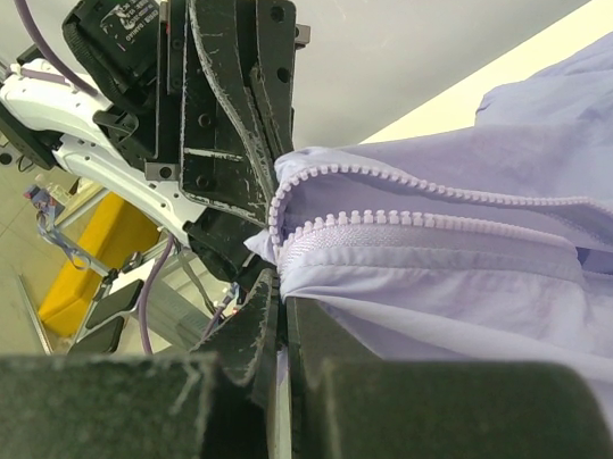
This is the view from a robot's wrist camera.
Which one is more distant from the lens: the spot at pixel 75,350 or the spot at pixel 247,356?
A: the spot at pixel 75,350
B: the spot at pixel 247,356
=> A
So how far away from us is the spot at pixel 96,230 in this picture?
A: 470.5 centimeters
B: 287.7 centimeters
C: 769.4 centimeters
=> B
Does the spot at pixel 39,432 appear closer to the camera than the spot at pixel 94,128 in this picture?
A: No
B: Yes
=> B
Camera distance of the spot at pixel 191,76?
A: 56.0 centimeters
B: 34.1 centimeters
C: 20.8 centimeters
D: 92.0 centimeters
=> C
